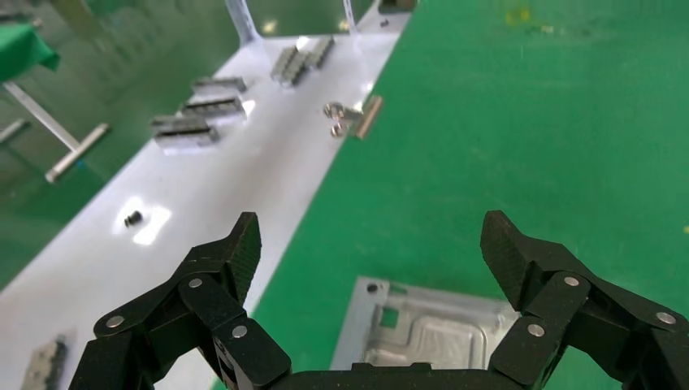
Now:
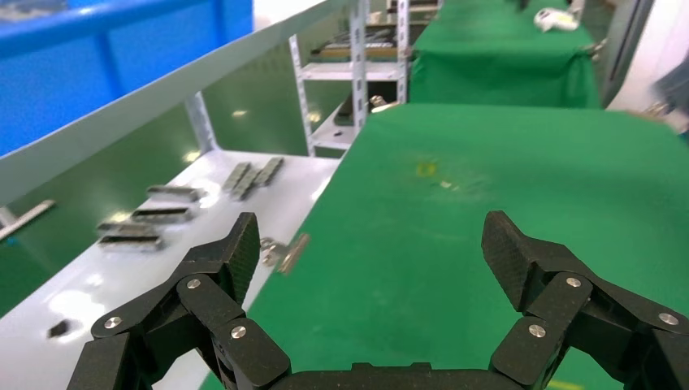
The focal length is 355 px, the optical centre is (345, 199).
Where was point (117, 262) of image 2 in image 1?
[175, 155]
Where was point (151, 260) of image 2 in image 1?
[208, 151]
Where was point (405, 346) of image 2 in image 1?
[521, 201]
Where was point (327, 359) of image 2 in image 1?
[426, 220]
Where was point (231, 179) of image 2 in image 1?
[279, 64]
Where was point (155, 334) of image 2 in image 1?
on the gripper
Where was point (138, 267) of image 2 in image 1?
[197, 158]
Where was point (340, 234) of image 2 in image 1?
[419, 94]
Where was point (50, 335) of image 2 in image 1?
[127, 223]
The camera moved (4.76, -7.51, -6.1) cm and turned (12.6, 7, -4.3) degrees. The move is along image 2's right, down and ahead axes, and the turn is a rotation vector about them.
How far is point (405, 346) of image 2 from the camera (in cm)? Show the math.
Match in image 1: (521, 201)
Lens distortion: small
Without the rotation = (521, 201) rotated by (-12.6, -7, 4.3) degrees = (470, 290)
Shift in x = 470 − 405 = 65 px
Pixels from centre = 470 − 345 = 125 px
Depth = (focal length × move right − pixels from centre × move ahead) / shift = (355 × 4.76 − 125 × (-6.1)) / 65 = (1689.8 − (-762.5)) / 65 = 2452.3 / 65 = 37.7 cm
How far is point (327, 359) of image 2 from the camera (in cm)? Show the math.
Match in image 1: (426, 220)
Lens distortion: small
Without the rotation = (426, 220) rotated by (-12.6, -7, 4.3) degrees = (379, 304)
Shift in y = 304 − 359 = -55 px
Pixels from centre = 304 − 199 = 105 px
Depth = (focal length × move down − pixels from centre × move ahead) / shift = (355 × (-7.51) − 105 × (-6.1)) / (-55) = (-2666.05 − (-640.5)) / (-55) = -2025.55 / (-55) = 36.8 cm
